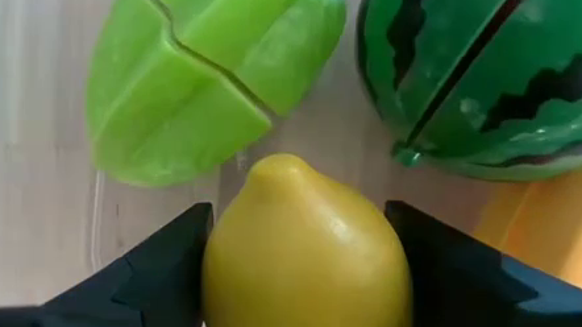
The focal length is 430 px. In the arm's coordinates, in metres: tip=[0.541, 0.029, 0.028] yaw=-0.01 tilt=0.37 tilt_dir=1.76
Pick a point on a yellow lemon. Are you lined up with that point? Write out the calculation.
Yellow lemon: at (307, 257)
Where the gripper would land: (301, 220)
Gap right in the image ≈ 0.001 m
Gap up in the image ≈ -0.001 m
Image right, in the arm's axes = (cos(yaw), sin(yaw)) = (cos(-0.01), sin(-0.01)) = (1.000, -0.010)
Image up, in the arm's axes = (-sin(yaw), cos(yaw)) = (0.010, 1.000)
Move = gap right × image right + gap up × image up = 0.001 × (1.000, -0.010) + (-0.001) × (0.010, 1.000) = (0.001, -0.001) m
New position = tip + move = (0.541, 0.029) + (0.001, -0.001) = (0.542, 0.028) m
Length of the move = √(0.001² + (-0.001)²) = 0.001 m
Lined up (within 0.02 m)? 0.001 < 0.02, so yes
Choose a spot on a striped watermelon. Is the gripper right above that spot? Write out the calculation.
Striped watermelon: at (519, 41)
Where the gripper would land: (301, 220)
Gap right in the image ≈ 0.040 m
Gap up in the image ≈ 0.037 m
Image right, in the arm's axes = (cos(yaw), sin(yaw)) = (cos(-0.01), sin(-0.01)) = (1.000, -0.010)
Image up, in the arm's axes = (-sin(yaw), cos(yaw)) = (0.010, 1.000)
Move = gap right × image right + gap up × image up = 0.040 × (1.000, -0.010) + 0.037 × (0.010, 1.000) = (0.040, 0.037) m
New position = tip + move = (0.541, 0.029) + (0.040, 0.037) = (0.581, 0.066) m
Length of the move = √(0.040² + 0.037²) = 0.054 m
Lined up (within 0.02 m)? 0.054 ≥ 0.02, so no
